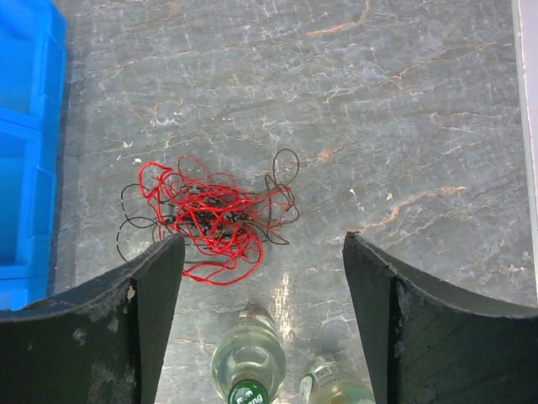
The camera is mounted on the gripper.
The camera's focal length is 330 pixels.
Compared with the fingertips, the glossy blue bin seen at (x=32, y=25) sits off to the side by 273 mm left.
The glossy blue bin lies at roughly 387 mm from the camera.
